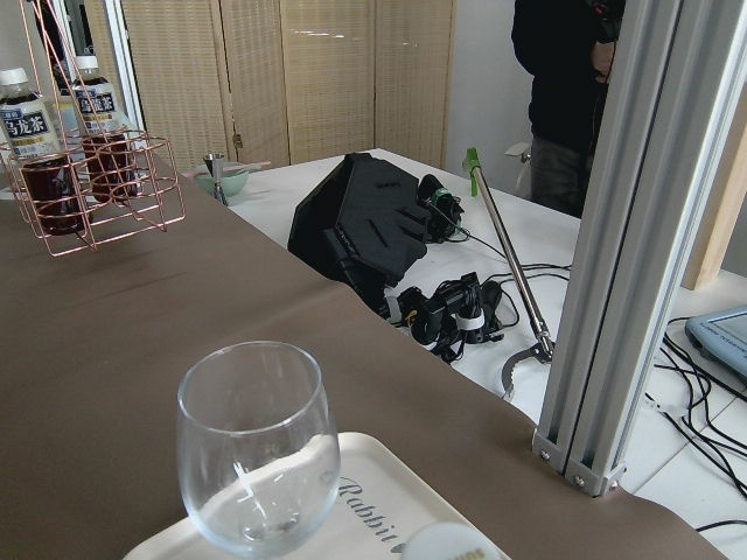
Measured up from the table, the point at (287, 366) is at 18.9cm.
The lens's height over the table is 35.9cm.
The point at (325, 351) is 0.0cm above the table.
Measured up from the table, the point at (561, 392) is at 7.4cm.
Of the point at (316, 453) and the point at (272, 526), the point at (316, 453) is higher.
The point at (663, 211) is 23.5cm above the table.
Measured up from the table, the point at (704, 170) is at 26.1cm.
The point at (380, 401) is 0.0cm above the table.
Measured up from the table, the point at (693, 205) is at 24.0cm.
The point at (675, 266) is 19.9cm above the table.
